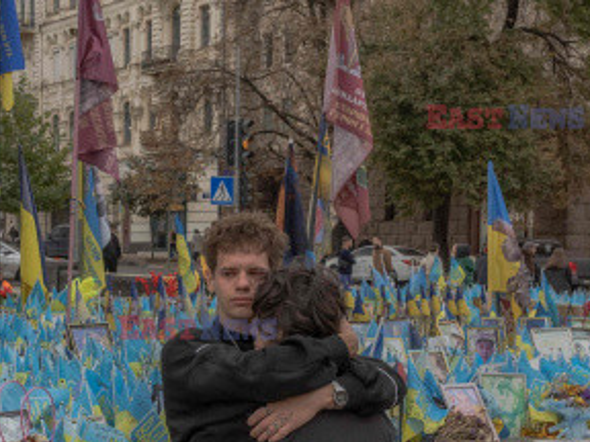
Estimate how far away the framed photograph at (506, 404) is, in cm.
460.5
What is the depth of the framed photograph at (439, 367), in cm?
495.7
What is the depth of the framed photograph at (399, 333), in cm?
593.0
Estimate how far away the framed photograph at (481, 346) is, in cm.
677.0
